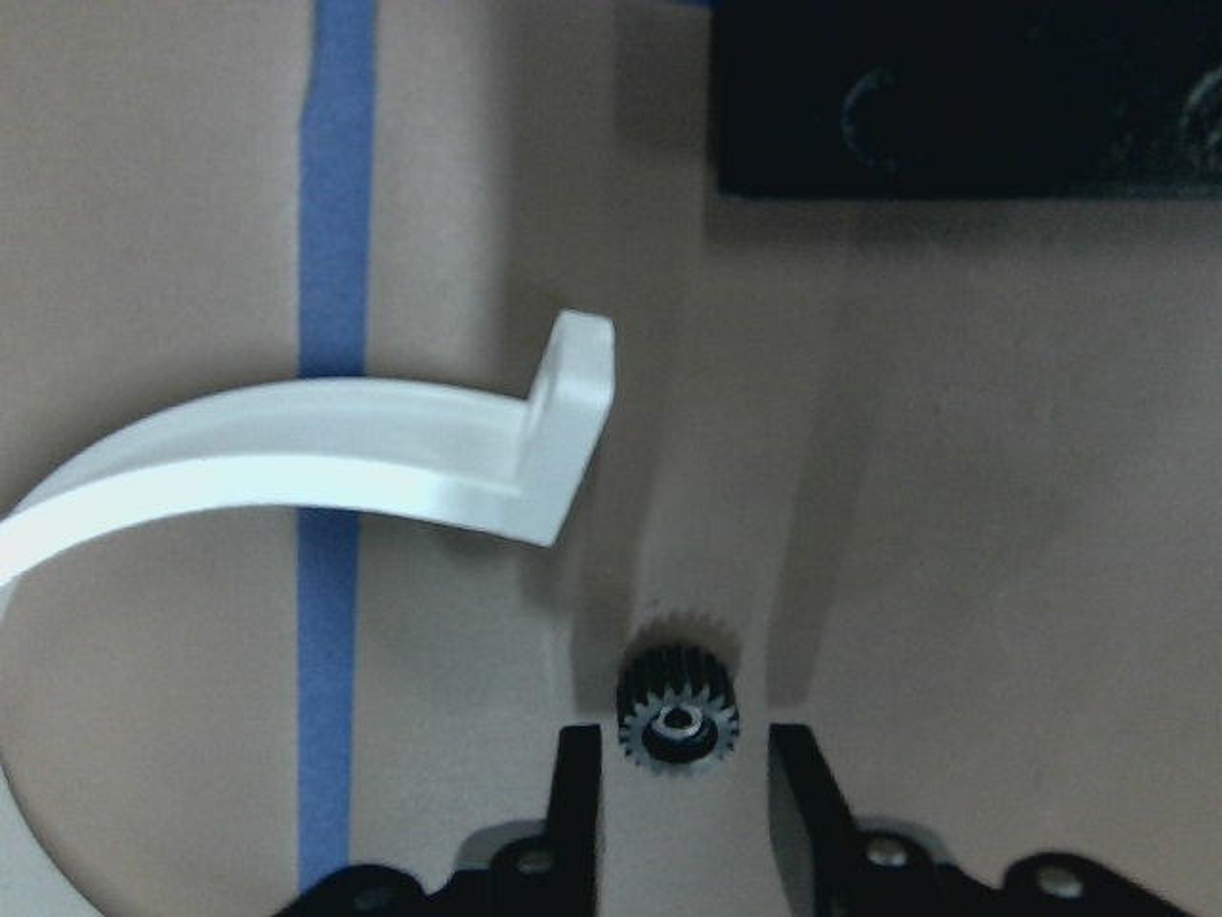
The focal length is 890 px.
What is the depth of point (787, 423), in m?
0.143
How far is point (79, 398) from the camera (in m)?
0.136
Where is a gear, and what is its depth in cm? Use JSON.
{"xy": [676, 705], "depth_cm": 15.5}
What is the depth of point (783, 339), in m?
0.137
